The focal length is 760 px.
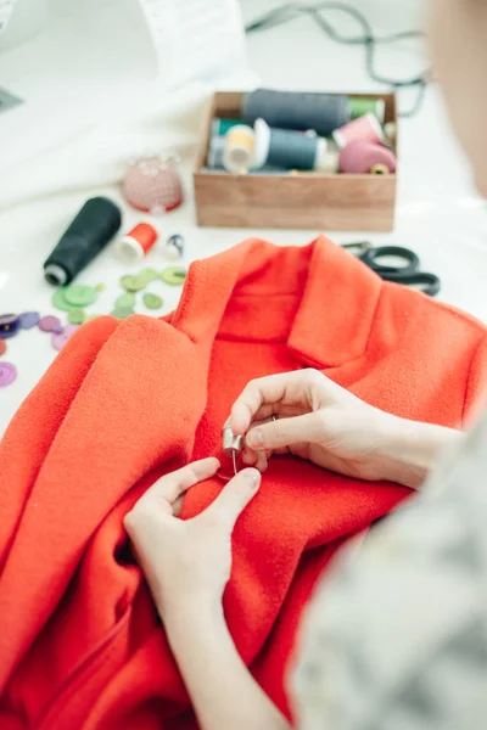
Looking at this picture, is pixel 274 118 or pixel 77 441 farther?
pixel 274 118

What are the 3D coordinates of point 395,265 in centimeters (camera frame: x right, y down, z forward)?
(20, -13, 102)

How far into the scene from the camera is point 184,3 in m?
1.15

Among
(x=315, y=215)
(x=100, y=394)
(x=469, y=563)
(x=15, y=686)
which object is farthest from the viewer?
(x=315, y=215)

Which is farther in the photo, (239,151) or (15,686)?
(239,151)

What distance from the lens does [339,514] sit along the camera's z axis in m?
0.65

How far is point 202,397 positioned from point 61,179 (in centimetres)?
52

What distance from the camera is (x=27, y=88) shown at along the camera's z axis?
117 cm

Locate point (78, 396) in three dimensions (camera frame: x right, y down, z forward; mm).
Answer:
(-151, 28, 698)

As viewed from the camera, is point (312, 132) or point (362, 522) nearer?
point (362, 522)

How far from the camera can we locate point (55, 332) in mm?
937

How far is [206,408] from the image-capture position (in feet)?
2.56

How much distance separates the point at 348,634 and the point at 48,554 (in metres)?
0.33

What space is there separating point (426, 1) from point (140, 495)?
0.44 metres

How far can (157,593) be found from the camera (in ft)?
1.91

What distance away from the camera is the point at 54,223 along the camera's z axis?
108 centimetres

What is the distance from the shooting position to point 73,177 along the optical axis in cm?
112

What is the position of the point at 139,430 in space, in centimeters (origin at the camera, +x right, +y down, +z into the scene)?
(-9, 6, 67)

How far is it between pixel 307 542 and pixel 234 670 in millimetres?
137

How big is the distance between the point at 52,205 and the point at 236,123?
31 centimetres

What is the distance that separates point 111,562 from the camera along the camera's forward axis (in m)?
0.59

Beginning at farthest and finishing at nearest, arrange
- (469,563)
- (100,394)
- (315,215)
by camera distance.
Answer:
(315,215), (100,394), (469,563)

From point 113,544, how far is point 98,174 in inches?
26.8
